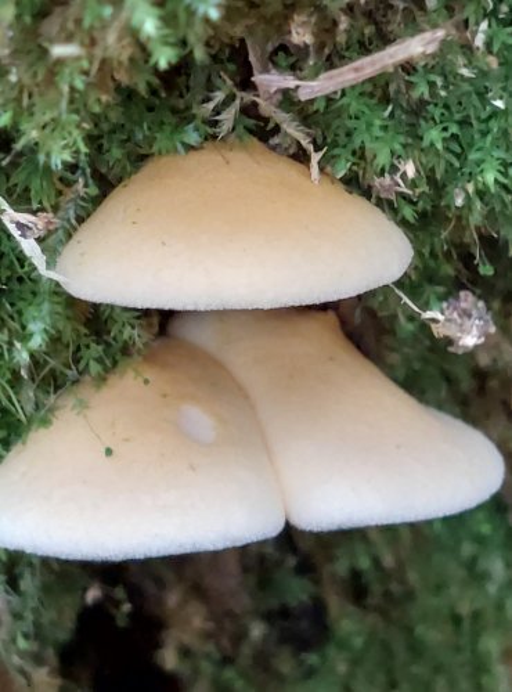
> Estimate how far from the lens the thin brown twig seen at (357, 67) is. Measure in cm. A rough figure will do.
16 centimeters
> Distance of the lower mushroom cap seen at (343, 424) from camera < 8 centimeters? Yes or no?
no
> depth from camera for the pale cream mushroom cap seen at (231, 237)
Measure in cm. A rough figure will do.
15 centimeters
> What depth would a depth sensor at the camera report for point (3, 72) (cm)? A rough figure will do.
15 centimeters
